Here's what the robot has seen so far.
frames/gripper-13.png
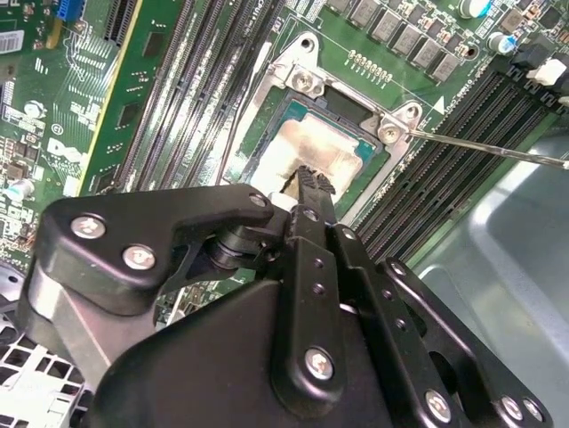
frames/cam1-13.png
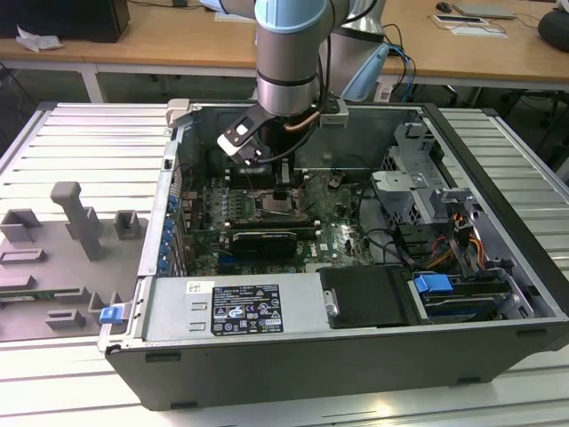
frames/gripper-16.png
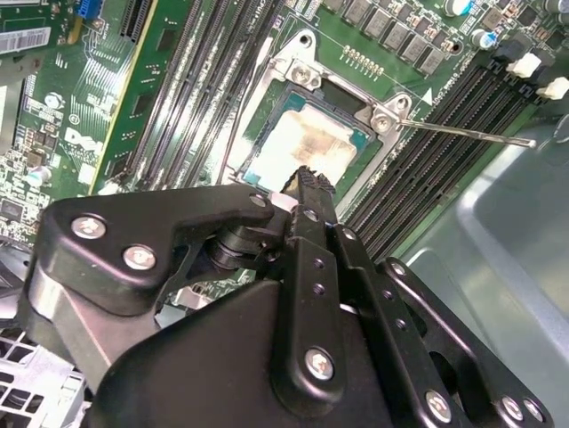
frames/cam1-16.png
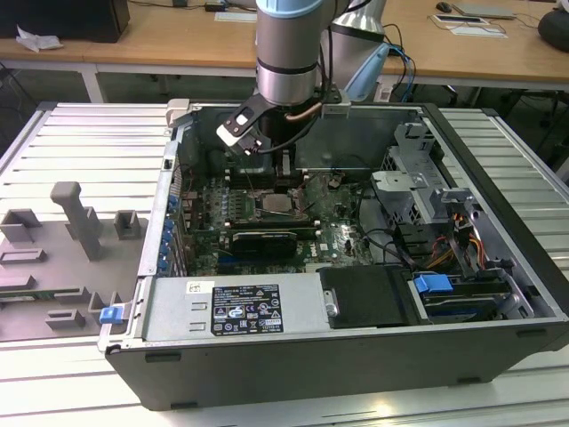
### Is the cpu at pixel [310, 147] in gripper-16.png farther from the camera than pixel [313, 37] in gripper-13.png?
yes

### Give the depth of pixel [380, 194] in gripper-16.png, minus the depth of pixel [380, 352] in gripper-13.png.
11.8 cm

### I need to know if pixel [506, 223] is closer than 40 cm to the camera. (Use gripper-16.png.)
yes

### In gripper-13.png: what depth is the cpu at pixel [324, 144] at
~15.7 cm

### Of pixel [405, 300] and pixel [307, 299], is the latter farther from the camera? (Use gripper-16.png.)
no

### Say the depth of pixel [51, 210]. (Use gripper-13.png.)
~6.7 cm

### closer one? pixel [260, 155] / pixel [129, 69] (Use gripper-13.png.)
pixel [129, 69]

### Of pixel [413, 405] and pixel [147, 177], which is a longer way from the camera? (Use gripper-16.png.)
pixel [147, 177]

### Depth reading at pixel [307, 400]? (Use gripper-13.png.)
~5.7 cm

